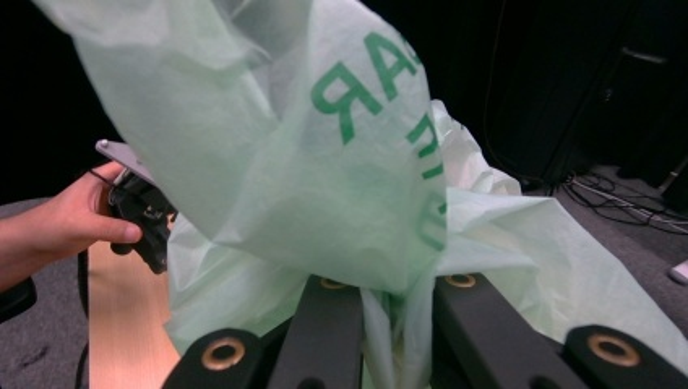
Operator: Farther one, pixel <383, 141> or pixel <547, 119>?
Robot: Pixel <547, 119>
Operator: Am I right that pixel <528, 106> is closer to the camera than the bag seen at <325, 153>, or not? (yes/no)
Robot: No
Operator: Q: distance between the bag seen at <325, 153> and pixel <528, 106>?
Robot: 5.5 feet
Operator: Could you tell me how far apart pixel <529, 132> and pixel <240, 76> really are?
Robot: 5.6 feet
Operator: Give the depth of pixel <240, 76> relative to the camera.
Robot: 0.2 feet
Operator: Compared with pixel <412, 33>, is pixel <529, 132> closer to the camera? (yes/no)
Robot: No
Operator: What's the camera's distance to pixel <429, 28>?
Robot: 4.2 feet
